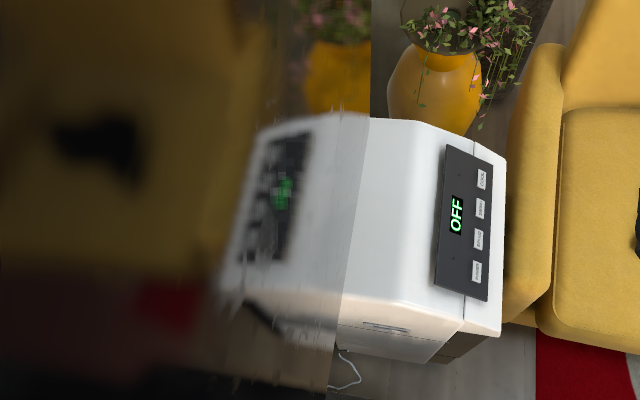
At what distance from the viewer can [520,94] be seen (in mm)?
1308

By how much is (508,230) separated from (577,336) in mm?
263

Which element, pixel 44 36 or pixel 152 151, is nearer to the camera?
pixel 44 36

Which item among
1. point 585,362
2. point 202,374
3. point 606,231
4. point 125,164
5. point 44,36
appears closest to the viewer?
point 44,36

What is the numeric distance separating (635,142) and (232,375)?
1.28 metres

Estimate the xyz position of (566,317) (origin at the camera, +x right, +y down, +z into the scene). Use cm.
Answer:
(51.3, 24.4, 102.5)

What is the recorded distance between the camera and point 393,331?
3.290 feet

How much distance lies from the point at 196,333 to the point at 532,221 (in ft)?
3.37

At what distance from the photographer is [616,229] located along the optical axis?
108.2cm

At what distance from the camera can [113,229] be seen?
0.08m

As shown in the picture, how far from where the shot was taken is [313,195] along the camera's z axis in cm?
28.7

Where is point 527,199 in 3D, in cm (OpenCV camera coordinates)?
(44.9, -0.1, 106.6)

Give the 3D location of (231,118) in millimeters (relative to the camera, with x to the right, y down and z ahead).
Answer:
(-24, -22, 134)

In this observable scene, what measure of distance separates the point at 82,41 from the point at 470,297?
84.4 centimetres

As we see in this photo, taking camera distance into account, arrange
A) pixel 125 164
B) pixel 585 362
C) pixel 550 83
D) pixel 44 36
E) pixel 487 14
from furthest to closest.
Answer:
1. pixel 585 362
2. pixel 550 83
3. pixel 487 14
4. pixel 125 164
5. pixel 44 36

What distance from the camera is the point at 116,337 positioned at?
0.09 meters

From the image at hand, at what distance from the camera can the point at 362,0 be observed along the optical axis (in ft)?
1.33

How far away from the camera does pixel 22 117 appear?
61 millimetres

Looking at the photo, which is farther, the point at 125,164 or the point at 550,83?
the point at 550,83

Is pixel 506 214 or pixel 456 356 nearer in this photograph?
pixel 506 214

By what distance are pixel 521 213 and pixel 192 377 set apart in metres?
1.03

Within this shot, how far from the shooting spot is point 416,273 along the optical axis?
0.82 meters

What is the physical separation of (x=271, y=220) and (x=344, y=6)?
179 millimetres
